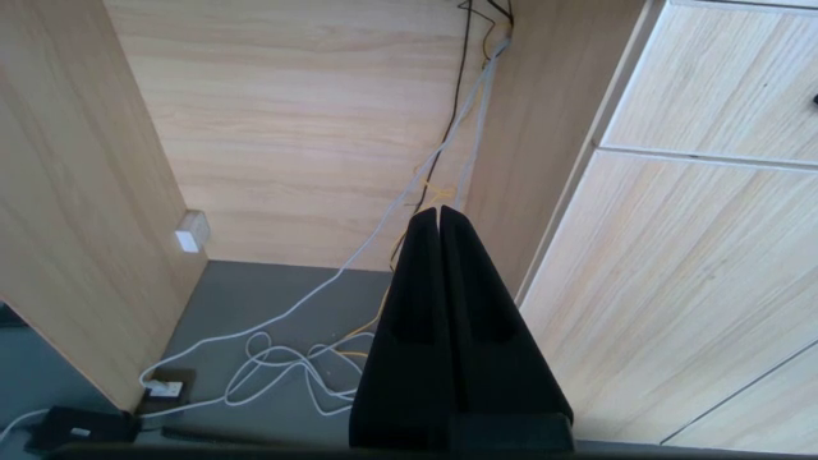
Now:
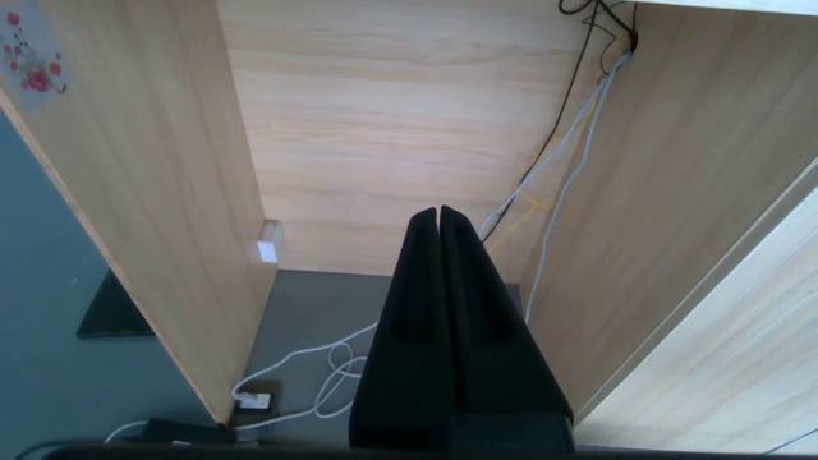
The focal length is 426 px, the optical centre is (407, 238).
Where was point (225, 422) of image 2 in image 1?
[131, 410]
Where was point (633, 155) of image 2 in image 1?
[506, 139]
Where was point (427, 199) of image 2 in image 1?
[343, 189]
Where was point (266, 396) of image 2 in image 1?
[178, 384]
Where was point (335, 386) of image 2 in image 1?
[248, 375]
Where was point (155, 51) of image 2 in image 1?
[2, 30]
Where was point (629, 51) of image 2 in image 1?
[509, 36]
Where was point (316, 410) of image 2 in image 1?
[225, 398]
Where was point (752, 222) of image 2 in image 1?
[562, 198]
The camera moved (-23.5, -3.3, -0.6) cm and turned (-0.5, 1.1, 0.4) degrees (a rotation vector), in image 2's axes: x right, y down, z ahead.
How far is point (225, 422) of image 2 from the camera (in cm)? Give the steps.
Match in image 1: (131, 410)
Lens distortion: small
Without the rotation = (131, 410) rotated by (0.5, -1.1, -0.4) degrees = (121, 410)
Parallax in x = 121 - 225 = -104 px
Pixels from centre = 121 - 407 = -286 px
Depth = (focal length · move right - pixels from centre · move ahead) / parallax = (426 · (-23.5) - (-286) · (-0.6)) / (-104) = (-10011 - 171.6) / (-104) = -10182.6 / (-104) = 97.9 cm
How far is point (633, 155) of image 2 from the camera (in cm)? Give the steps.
Match in image 1: (506, 139)
Lens distortion: small
Without the rotation = (506, 139) rotated by (0.5, -1.1, -0.4) degrees = (497, 135)
Parallax in x = 497 - 633 = -136 px
Pixels from centre = 497 - 407 = 90 px
Depth = (focal length · move right - pixels from centre · move ahead) / parallax = (426 · (-23.5) - 90 · (-0.6)) / (-136) = (-10011 - (-54)) / (-136) = -9957 / (-136) = 73.2 cm
